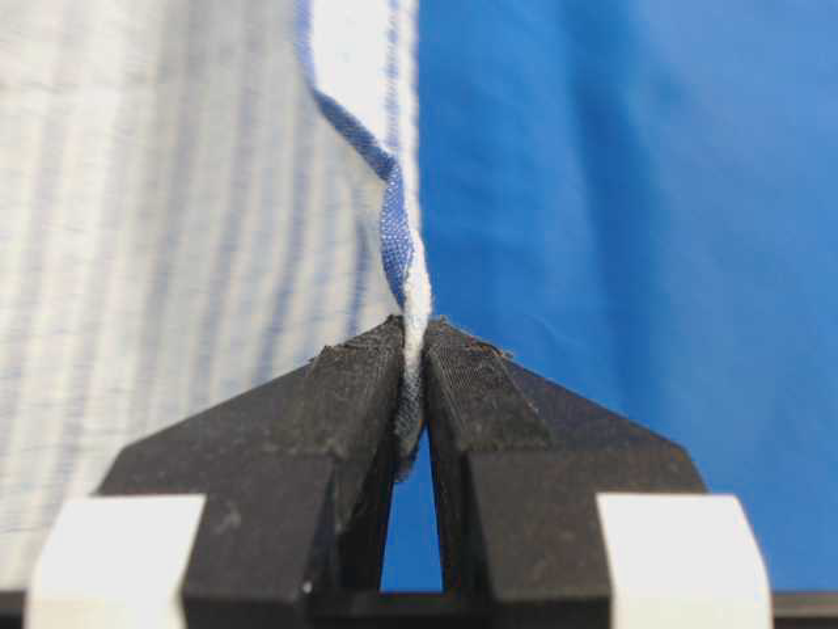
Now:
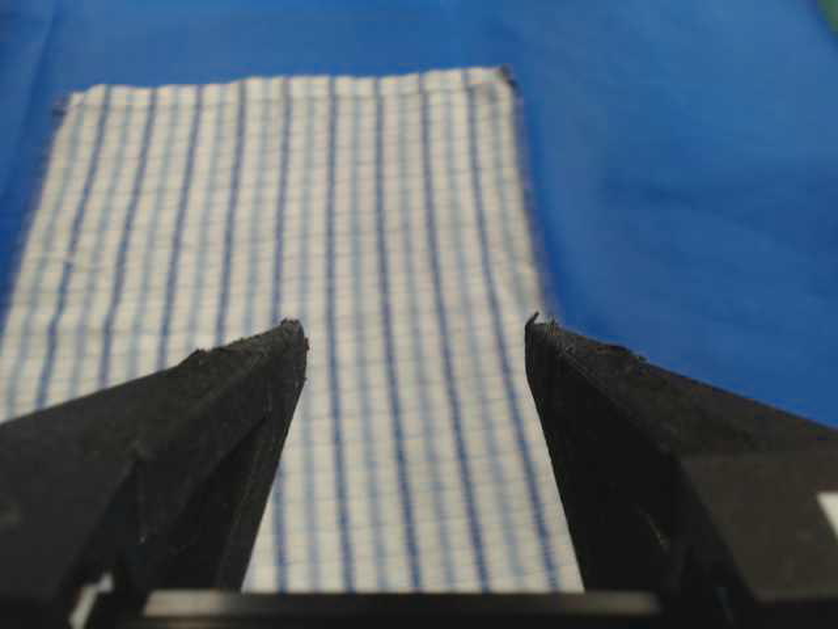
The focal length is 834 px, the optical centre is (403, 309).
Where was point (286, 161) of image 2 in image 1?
out of view
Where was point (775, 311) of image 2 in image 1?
out of view
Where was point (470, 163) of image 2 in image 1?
out of view
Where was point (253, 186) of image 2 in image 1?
out of view
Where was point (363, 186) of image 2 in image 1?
out of view
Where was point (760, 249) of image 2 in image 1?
out of view
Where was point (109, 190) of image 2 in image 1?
out of view
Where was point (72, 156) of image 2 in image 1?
out of view
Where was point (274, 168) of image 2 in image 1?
out of view
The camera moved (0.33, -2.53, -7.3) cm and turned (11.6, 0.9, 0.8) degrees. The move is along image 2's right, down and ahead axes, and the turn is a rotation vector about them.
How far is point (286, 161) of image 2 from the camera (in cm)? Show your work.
Same point in image 1: out of view, so can't triangulate
Depth by eye ~ 43.2 cm
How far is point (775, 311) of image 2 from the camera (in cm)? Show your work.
Same point in image 1: out of view, so can't triangulate
Depth by eye ~ 39.2 cm
